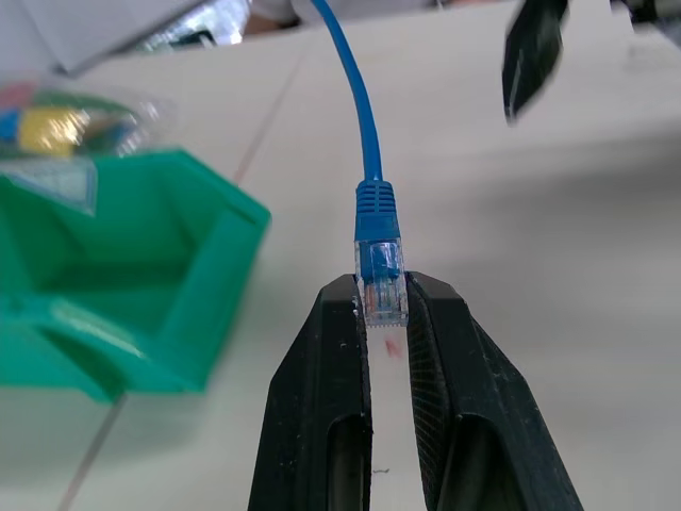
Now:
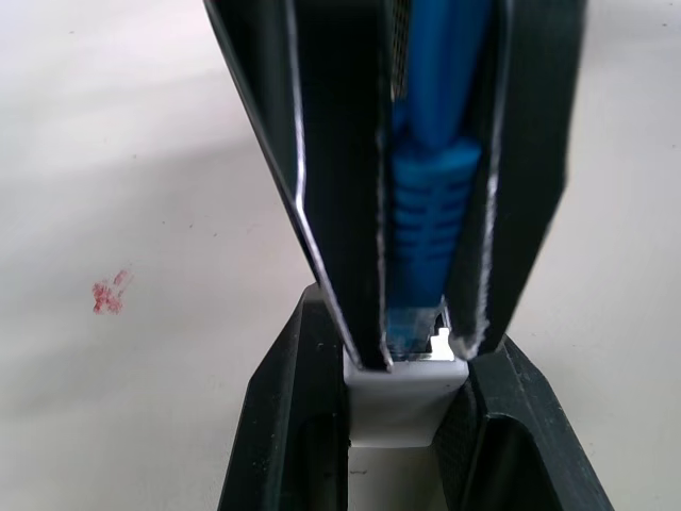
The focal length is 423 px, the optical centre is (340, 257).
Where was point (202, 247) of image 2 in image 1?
hidden
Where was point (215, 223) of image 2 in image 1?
hidden
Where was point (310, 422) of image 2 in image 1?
on the gripper
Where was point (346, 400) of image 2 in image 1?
on the gripper
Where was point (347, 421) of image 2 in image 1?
on the gripper
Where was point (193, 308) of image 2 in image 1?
hidden
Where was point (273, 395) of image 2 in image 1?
on the gripper
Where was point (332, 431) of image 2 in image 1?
on the gripper
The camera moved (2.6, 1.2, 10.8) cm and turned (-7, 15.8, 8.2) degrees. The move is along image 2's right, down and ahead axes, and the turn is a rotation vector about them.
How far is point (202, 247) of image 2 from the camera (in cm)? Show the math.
In image 1: hidden, so can't triangulate
Depth by eye ≈ 12.7 cm
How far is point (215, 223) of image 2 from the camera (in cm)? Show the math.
In image 1: hidden, so can't triangulate
Depth by eye ≈ 13.1 cm
